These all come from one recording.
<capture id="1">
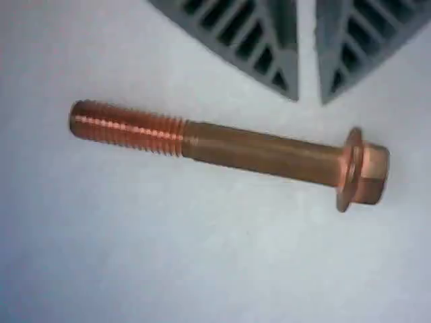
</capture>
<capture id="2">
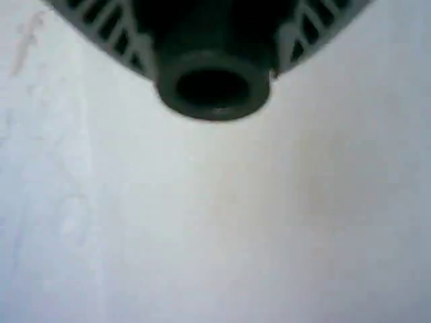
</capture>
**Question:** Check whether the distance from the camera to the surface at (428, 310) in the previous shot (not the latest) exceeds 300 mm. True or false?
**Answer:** false

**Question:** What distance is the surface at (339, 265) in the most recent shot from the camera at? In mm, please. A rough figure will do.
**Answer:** 269 mm from the camera.

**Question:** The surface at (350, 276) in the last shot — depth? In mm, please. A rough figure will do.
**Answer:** Roughly 266 mm.

